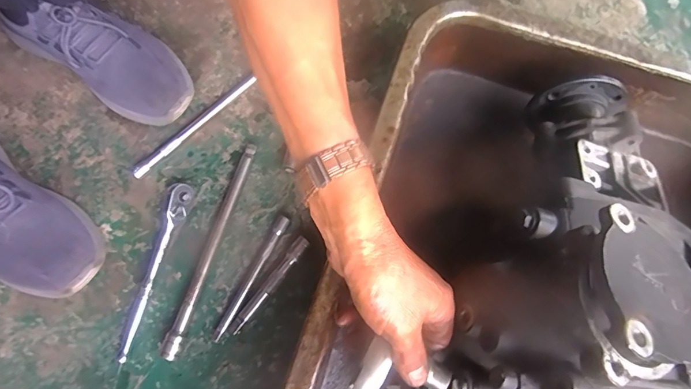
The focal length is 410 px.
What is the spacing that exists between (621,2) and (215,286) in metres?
0.66

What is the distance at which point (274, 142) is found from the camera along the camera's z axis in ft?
1.67

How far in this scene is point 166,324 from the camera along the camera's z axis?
442 millimetres

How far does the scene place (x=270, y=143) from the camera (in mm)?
509

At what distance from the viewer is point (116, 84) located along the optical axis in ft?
1.55

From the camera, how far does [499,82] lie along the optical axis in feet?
1.71

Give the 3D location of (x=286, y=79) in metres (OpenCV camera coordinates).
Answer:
(-0.037, -0.071, 0.257)

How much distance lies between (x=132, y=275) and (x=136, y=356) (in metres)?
0.09

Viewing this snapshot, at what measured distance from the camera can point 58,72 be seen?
0.52m

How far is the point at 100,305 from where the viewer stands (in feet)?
1.47

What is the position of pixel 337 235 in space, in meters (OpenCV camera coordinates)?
(-0.005, 0.026, 0.260)

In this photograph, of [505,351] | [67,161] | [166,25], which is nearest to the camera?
[505,351]

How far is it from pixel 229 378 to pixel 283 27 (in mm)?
356

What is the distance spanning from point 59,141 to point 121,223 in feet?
0.45

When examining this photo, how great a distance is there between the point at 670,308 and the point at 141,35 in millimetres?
563

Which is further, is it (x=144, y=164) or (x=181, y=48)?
(x=181, y=48)

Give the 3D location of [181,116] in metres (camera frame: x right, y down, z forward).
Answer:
(-0.204, -0.097, 0.512)

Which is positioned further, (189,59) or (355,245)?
(189,59)

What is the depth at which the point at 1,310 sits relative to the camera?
439 mm

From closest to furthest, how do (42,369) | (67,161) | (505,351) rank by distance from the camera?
(505,351)
(42,369)
(67,161)

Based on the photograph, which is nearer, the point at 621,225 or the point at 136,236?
the point at 621,225

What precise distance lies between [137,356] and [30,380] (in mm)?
109

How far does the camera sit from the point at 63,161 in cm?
49.3
